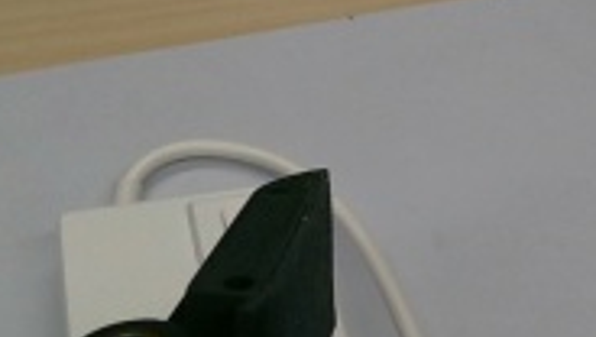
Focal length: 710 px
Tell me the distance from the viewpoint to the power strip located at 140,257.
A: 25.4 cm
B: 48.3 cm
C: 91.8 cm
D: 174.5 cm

A

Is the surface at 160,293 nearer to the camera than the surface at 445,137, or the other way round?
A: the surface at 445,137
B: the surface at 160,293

B

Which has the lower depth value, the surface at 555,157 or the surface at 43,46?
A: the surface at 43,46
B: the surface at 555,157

B

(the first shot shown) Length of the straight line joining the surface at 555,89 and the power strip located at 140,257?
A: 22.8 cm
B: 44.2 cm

A

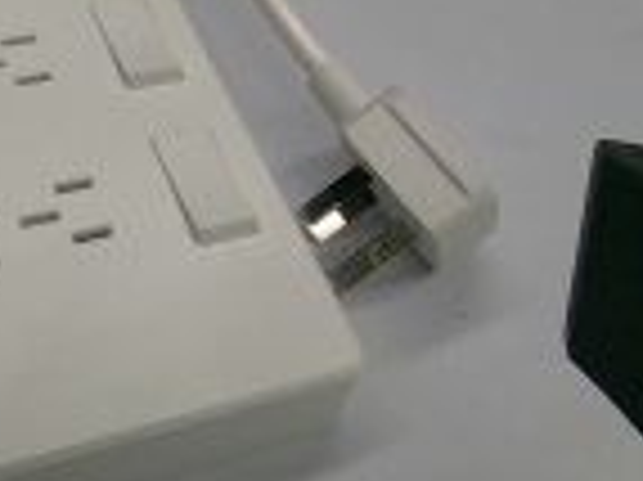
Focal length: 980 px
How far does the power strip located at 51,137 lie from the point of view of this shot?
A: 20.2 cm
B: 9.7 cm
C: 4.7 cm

A

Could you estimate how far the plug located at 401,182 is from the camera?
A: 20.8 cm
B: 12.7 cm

A

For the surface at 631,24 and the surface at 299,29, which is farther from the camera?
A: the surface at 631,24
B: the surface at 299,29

A

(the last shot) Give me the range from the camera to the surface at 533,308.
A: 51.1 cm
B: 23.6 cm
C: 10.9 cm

B

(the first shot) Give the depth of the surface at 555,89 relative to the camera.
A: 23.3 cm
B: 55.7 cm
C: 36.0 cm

C

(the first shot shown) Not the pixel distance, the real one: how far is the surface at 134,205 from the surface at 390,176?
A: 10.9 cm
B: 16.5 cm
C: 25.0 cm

A

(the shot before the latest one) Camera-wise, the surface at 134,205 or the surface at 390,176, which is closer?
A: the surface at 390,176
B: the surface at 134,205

B

